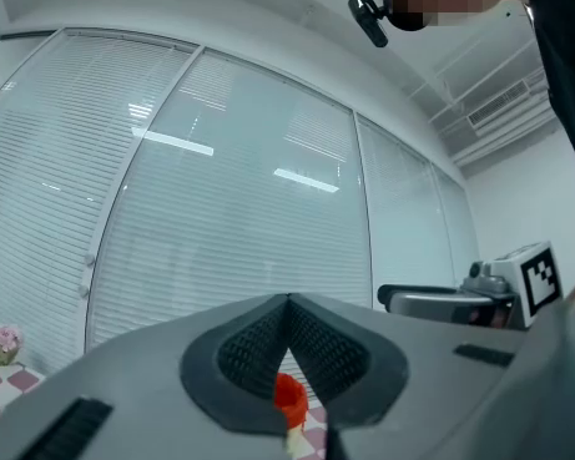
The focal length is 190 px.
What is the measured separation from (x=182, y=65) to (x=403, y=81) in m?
2.466

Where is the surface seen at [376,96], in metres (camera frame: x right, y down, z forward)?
(0.860, -1.239, 1.410)

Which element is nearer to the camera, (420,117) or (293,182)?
(293,182)

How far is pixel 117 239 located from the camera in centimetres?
47.6

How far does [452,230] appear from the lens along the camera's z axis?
1519 mm

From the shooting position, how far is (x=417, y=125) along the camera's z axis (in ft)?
5.599

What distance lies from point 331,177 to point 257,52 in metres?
0.983

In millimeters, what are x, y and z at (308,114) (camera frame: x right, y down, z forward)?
(128, -675, 962)

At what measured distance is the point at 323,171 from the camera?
2.963 ft

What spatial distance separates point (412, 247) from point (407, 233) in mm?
97

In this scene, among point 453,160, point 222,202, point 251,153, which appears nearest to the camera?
point 222,202

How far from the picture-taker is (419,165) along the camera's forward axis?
148.3 centimetres

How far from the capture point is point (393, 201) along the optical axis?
1123 millimetres

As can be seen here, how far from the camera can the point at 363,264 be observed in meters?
0.884

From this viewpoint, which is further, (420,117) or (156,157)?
(420,117)

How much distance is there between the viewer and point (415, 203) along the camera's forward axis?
1.265 m

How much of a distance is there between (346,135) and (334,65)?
0.865m

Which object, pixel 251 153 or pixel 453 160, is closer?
pixel 251 153

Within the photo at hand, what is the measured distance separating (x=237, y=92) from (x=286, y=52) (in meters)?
0.691

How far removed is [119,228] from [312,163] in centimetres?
84.2

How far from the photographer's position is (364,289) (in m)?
0.857

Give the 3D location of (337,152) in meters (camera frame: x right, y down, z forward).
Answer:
(0.287, -0.433, 0.985)

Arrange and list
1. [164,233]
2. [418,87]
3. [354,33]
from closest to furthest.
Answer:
[164,233]
[354,33]
[418,87]
